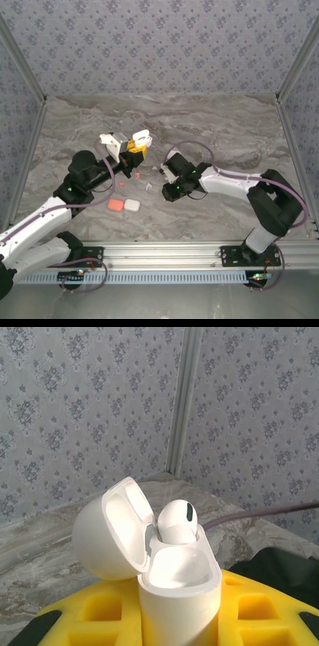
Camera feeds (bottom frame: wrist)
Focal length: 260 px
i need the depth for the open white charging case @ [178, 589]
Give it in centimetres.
About 6.0 centimetres
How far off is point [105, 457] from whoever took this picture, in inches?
About 28.9 inches
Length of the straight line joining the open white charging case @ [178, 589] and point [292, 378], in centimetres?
About 72.7 centimetres
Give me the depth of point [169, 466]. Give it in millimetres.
About 961 millimetres
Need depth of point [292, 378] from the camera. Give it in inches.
About 25.0 inches
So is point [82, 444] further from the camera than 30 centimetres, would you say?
Yes
